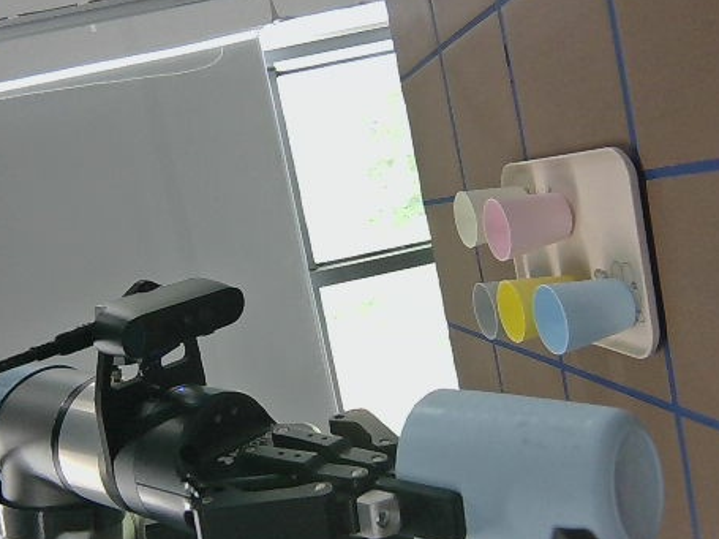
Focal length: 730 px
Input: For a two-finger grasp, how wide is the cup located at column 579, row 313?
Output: The real-world width of the cup located at column 579, row 313 is close to 64 mm.
